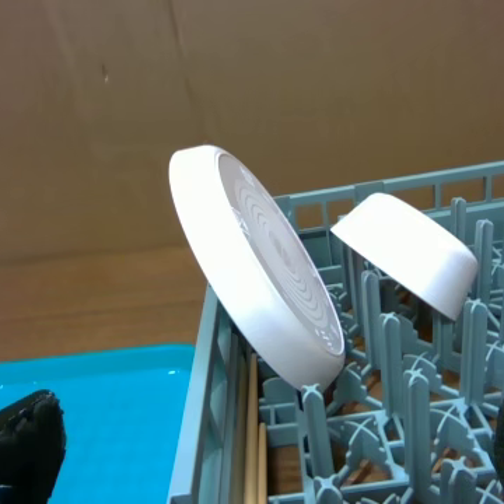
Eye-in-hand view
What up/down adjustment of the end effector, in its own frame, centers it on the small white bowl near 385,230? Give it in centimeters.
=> Move the gripper 4.7 cm down.
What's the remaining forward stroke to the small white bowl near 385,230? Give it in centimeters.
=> Around 22.1 cm forward.
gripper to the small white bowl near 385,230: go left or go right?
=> Right, no doubt.
